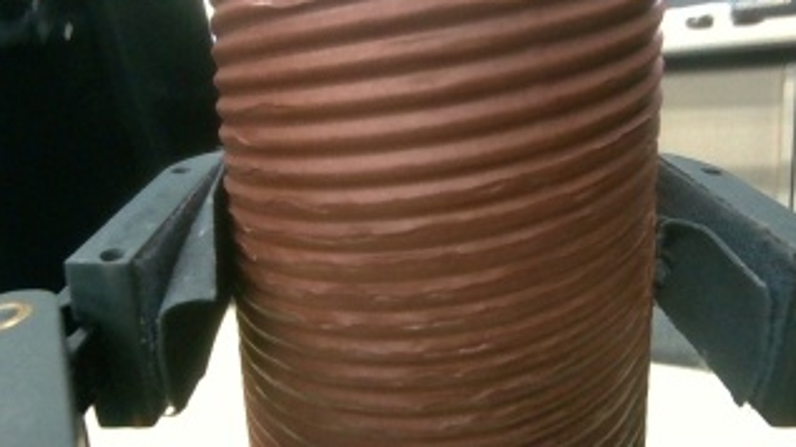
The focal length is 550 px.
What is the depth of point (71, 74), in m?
1.416
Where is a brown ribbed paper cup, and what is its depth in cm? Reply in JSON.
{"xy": [438, 84], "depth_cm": 5.8}
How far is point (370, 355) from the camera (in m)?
0.066
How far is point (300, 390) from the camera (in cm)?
7.2
